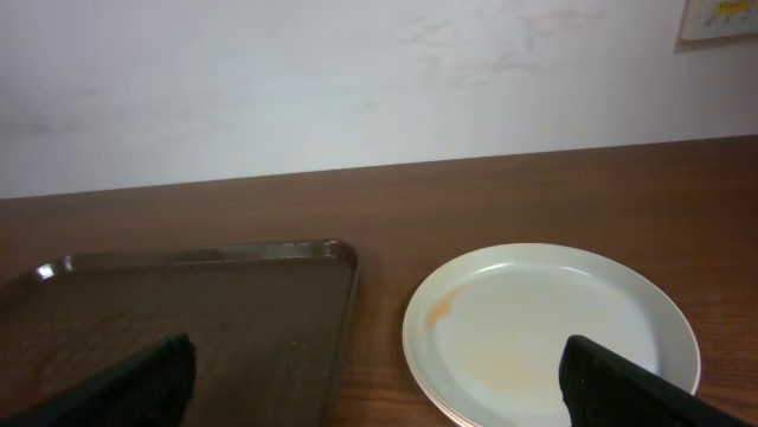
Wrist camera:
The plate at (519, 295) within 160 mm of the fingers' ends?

Nope.

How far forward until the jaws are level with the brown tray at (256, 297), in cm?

24 cm.

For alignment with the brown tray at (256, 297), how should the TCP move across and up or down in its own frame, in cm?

12 cm to the left and 16 cm down.

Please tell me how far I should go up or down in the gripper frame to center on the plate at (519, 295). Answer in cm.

13 cm down.

